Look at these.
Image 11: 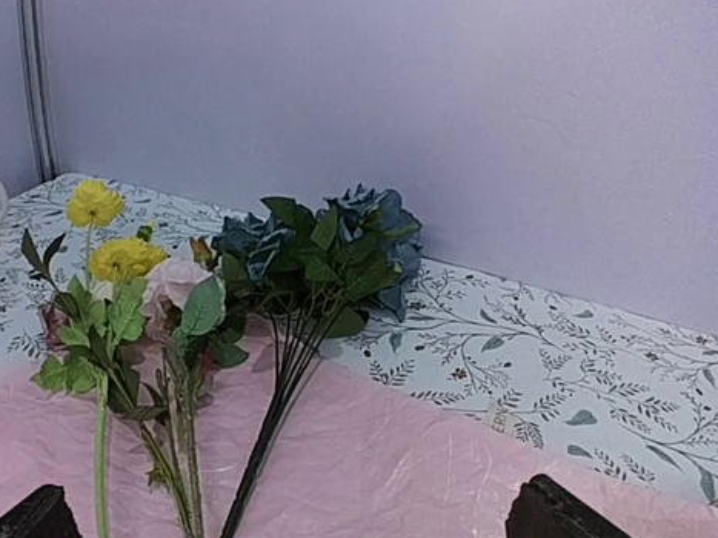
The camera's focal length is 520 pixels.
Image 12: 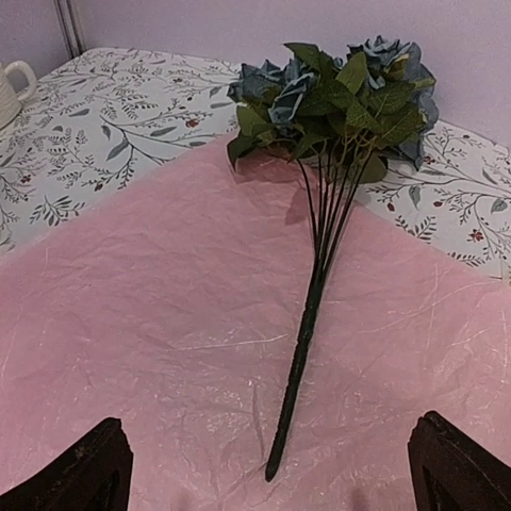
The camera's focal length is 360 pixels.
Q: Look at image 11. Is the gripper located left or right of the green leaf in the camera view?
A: right
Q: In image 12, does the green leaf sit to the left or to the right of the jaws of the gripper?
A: right
